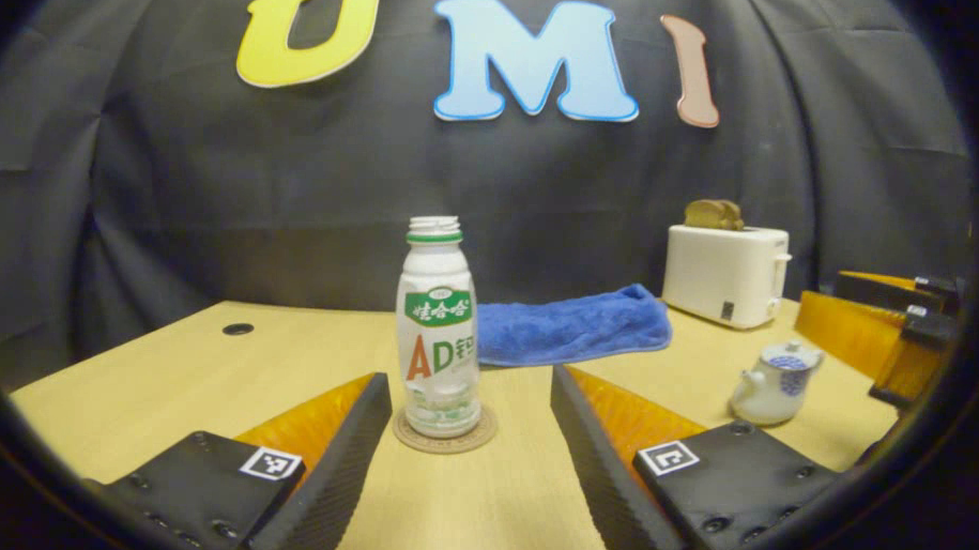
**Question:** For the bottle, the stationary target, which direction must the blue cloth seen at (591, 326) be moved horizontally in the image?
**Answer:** left

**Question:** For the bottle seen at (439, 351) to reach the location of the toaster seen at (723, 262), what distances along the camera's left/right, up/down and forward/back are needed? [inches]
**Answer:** 17.0 to the right, then 1.6 up, then 7.9 forward

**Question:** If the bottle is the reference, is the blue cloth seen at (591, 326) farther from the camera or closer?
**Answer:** farther

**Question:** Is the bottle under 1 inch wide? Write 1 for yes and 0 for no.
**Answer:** 0

